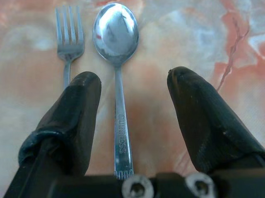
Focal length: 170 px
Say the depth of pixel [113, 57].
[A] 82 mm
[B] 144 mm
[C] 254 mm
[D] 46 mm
[B] 144 mm
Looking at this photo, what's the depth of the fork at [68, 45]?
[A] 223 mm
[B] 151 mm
[B] 151 mm
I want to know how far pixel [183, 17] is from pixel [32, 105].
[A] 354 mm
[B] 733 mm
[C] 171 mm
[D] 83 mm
[C] 171 mm
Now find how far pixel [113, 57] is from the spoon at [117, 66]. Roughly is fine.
8 mm
